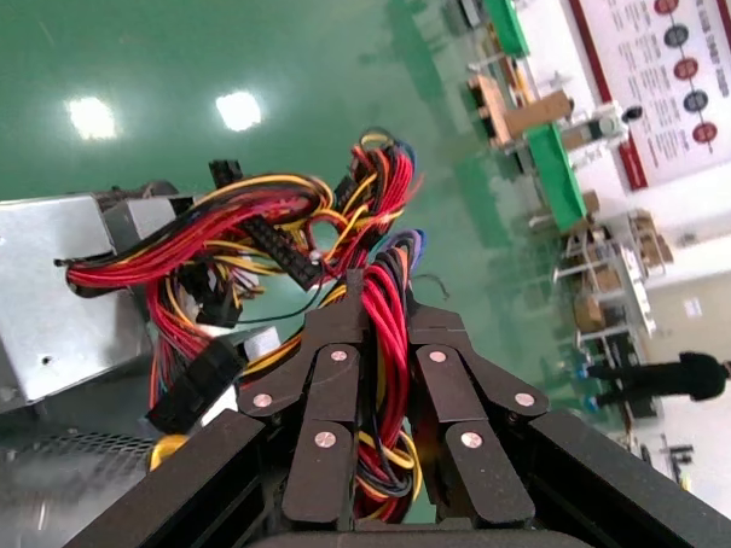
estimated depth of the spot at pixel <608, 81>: 6.5m
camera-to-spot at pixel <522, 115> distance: 6.0m
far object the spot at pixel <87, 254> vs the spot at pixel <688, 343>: the spot at pixel <688, 343>
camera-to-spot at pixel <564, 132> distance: 6.2m
